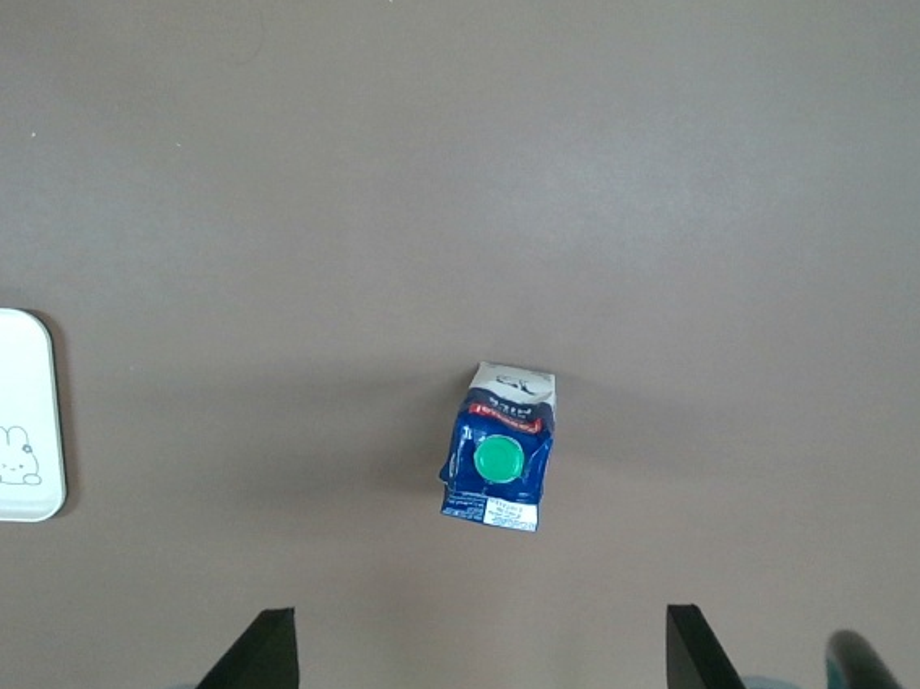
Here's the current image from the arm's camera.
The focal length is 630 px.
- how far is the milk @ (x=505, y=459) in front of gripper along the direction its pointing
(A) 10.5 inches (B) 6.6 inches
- A
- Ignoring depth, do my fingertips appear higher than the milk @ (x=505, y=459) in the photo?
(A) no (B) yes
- A
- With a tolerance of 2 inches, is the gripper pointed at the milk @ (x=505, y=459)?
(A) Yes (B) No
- A
